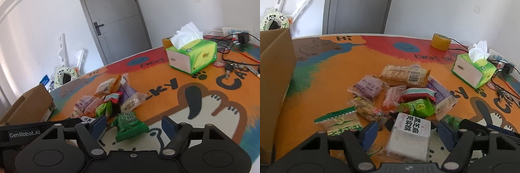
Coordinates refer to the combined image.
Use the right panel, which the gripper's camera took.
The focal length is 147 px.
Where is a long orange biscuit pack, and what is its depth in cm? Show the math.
Position in the image: (404, 74)
Endpoints: (381, 72), (428, 76)
Span in the image = √((428 - 381)² + (76 - 72)²) = 47 px
Actual span ≈ 9.0 cm
Distance from the camera = focal length · actual span / span in the image = 147 · 9.0 / 47 = 28.1 cm
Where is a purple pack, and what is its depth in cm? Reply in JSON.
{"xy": [367, 88], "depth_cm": 23.1}
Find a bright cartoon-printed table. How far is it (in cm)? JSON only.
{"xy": [335, 75], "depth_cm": 27.1}
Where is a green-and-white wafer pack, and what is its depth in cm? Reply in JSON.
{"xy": [341, 121], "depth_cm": 16.9}
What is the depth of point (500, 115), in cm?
31.2
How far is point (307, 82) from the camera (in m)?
0.23
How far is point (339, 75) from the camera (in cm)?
27.5
